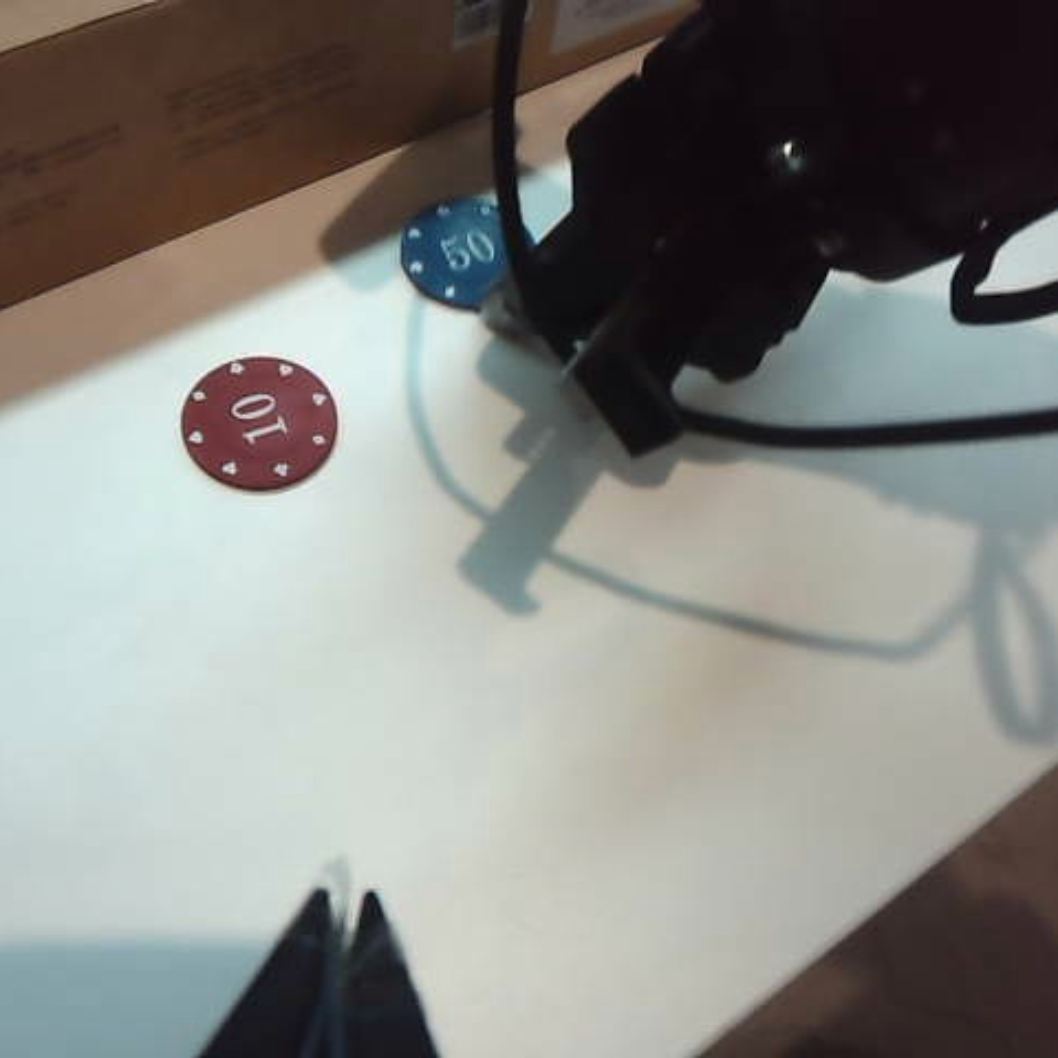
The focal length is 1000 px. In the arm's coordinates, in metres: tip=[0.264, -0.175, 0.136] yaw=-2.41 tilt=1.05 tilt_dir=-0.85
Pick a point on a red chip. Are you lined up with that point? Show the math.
Red chip: pixel (258, 419)
Spot straight below the gripper: (369, 1039)
Error right in the picture: about -0.034 m
Error up in the picture: about 0.137 m
Picture right, in the arm's axes = (cos(yaw), sin(yaw)) = (cos(-2.41), sin(-2.41)) = (-0.744, -0.668)
Picture up, in the arm's axes = (-sin(yaw), cos(yaw)) = (0.668, -0.744)
Move = error right * picture right + error up * picture up = -0.034 * (-0.744, -0.668) + 0.137 * (0.668, -0.744) = (0.117, -0.079) m
Target = tip + move = (0.264, -0.175) + (0.117, -0.079) = (0.381, -0.254) m
Length of the move = sqrt(0.117^2 + (-0.079)^2) = 0.141 m
Lined up (within 0.02 m)? 0.141 >= 0.02, so no
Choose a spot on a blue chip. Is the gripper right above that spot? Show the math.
Blue chip: pixel (450, 243)
Spot straight below the gripper: (369, 1039)
Error right in the picture: about 0.013 m
Error up in the picture: about 0.200 m
Picture right, in the arm's axes = (cos(yaw), sin(yaw)) = (cos(-2.41), sin(-2.41)) = (-0.744, -0.668)
Picture up, in the arm's axes = (-sin(yaw), cos(yaw)) = (0.668, -0.744)
Move = error right * picture right + error up * picture up = 0.013 * (-0.744, -0.668) + 0.200 * (0.668, -0.744) = (0.124, -0.157) m
Target = tip + move = (0.264, -0.175) + (0.124, -0.157) = (0.388, -0.332) m
Length of the move = sqrt(0.124^2 + (-0.157)^2) = 0.200 m
Lined up (within 0.02 m)? 0.200 >= 0.02, so no
